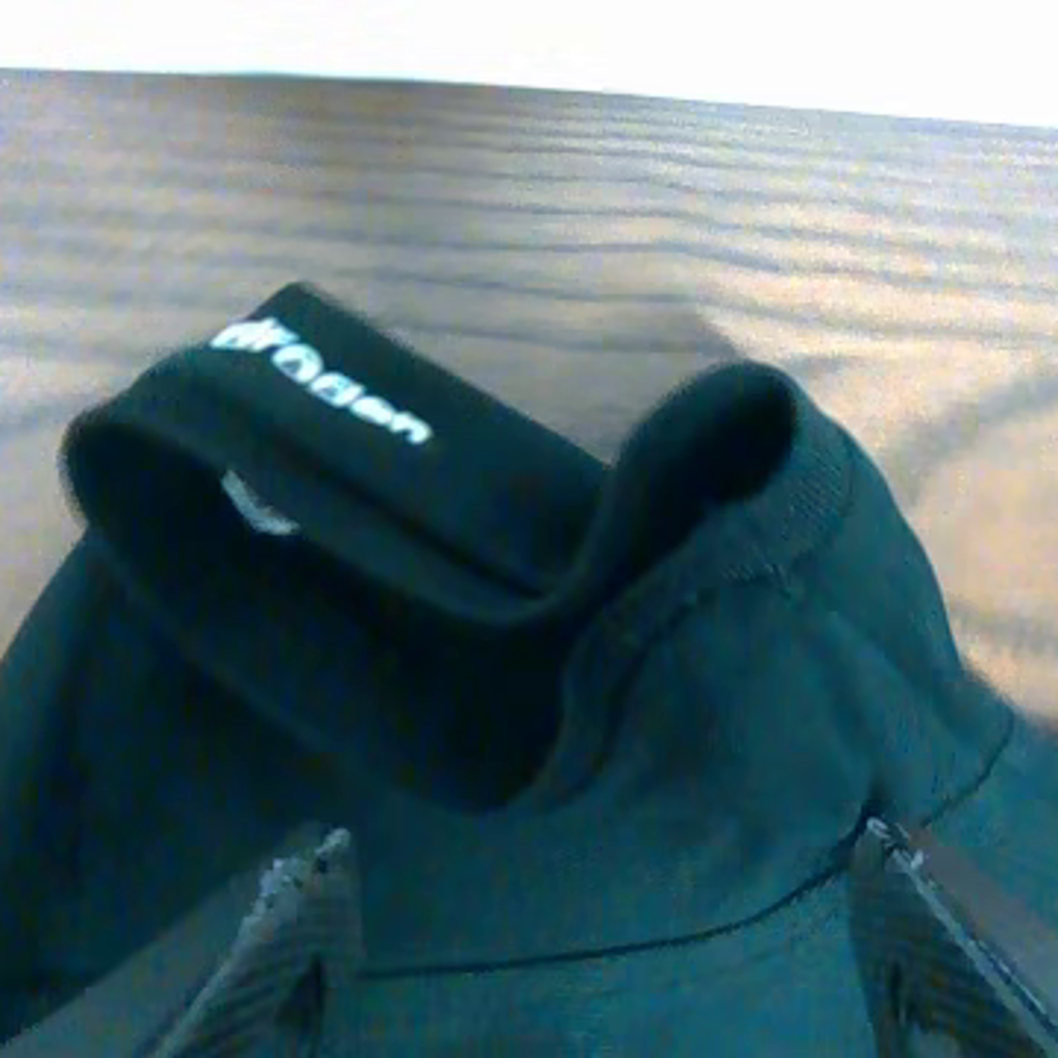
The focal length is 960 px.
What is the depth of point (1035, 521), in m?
0.204
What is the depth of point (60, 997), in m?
0.136
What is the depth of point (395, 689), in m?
0.151
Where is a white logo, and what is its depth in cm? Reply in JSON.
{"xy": [260, 336], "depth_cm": 15.4}
